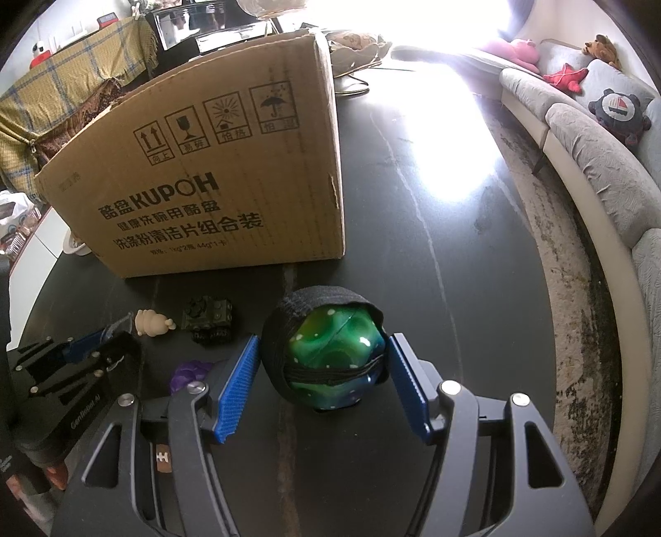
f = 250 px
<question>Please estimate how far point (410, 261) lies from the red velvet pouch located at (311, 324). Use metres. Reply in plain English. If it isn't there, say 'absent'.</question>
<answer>absent</answer>
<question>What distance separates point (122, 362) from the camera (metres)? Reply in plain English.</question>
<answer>The camera sees point (122, 362) at a depth of 0.159 metres.</answer>
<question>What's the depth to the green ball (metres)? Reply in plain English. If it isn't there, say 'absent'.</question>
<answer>The green ball sits 0.097 metres from the camera.</answer>
